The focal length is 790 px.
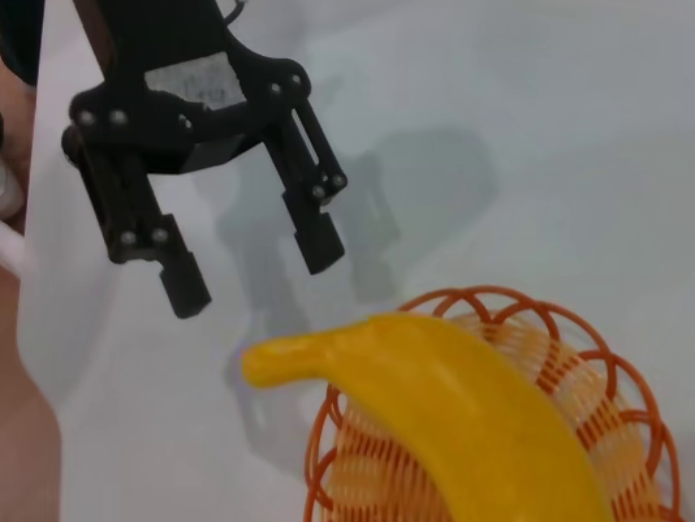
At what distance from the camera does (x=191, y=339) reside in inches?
14.31

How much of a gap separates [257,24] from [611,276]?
25.5 centimetres

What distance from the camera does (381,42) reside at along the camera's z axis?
0.446 meters

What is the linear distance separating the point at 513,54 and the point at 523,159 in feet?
0.239

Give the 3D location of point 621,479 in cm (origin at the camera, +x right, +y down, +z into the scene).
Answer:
(9.6, 7.7, 27.5)

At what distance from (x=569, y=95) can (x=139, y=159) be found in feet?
0.794

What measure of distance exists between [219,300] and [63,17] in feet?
0.778

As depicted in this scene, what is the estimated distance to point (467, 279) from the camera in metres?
0.359

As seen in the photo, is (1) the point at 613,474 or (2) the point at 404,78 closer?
(1) the point at 613,474

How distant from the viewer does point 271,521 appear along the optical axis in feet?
1.035

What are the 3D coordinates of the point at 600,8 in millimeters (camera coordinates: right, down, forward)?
(141, -140, 436)

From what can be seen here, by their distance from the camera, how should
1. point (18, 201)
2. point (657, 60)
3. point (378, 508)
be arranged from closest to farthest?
point (378, 508) → point (657, 60) → point (18, 201)

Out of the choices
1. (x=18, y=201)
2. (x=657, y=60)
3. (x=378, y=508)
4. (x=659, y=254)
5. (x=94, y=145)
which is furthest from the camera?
(x=18, y=201)

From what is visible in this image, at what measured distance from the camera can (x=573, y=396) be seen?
288 mm

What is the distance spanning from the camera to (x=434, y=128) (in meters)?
0.408

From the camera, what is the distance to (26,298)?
1.277ft

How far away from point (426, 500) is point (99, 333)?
175 millimetres

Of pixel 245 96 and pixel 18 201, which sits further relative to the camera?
pixel 18 201

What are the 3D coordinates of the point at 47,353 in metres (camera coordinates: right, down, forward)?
(-0.138, 0.043, 0.371)

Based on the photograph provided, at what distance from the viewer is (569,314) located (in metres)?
0.320

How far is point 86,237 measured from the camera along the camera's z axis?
0.403 meters

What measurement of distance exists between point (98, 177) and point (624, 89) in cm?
27.6
